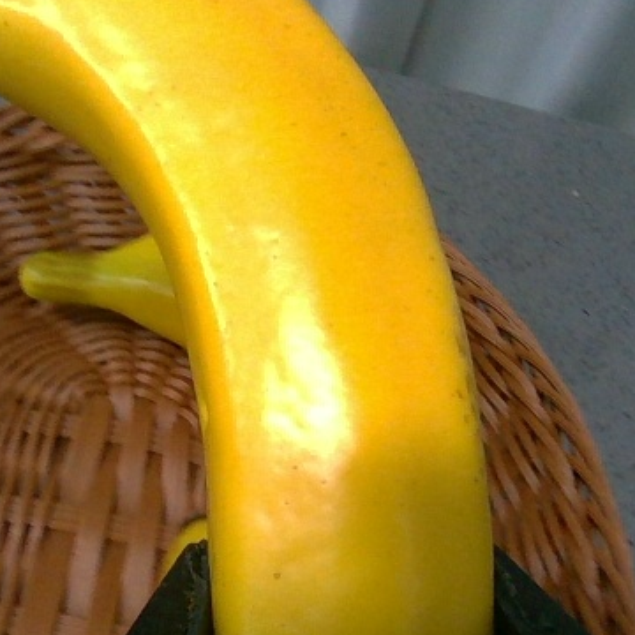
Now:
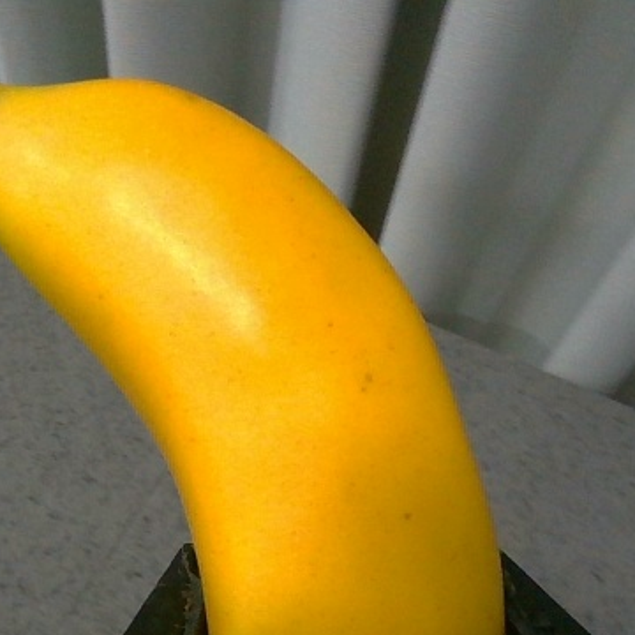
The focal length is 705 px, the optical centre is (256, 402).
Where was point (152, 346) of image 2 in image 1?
moved
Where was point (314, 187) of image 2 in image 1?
moved
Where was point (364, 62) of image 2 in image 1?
out of view
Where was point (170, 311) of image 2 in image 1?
moved
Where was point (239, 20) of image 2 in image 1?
out of view
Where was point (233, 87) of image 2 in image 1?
out of view
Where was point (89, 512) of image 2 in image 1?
out of view
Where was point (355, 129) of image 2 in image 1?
out of view
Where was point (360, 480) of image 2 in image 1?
moved
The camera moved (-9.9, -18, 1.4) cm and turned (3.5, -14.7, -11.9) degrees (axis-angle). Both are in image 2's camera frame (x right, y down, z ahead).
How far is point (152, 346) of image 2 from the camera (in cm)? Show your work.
In image 1: it moved, so can't triangulate
Estimated depth: about 7.7 cm
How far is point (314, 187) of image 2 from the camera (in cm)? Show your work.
In image 1: it moved, so can't triangulate
Estimated depth: about 8.2 cm
